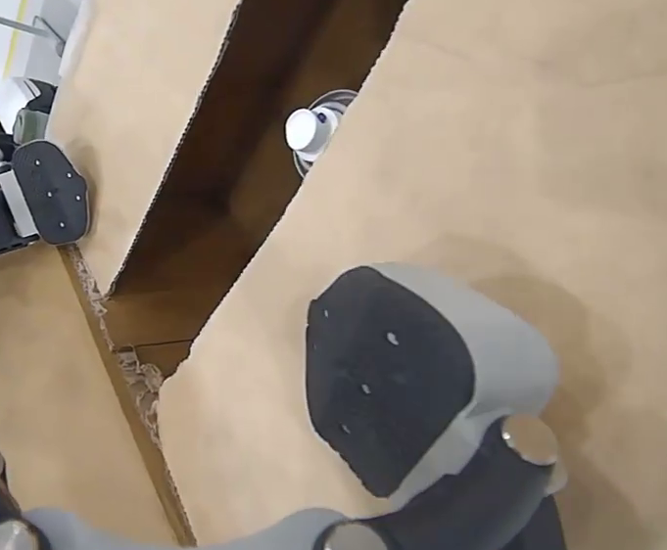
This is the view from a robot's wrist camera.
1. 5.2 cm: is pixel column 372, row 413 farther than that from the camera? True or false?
True.
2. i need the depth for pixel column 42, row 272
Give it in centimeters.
Looks like 25.1 cm.
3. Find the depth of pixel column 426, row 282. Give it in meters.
It's roughly 0.094 m from the lens.
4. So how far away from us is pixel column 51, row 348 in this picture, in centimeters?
It's 23.4 cm away.
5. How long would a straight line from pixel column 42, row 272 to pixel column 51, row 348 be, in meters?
0.048 m or so.
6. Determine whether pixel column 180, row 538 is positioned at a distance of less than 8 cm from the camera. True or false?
False.
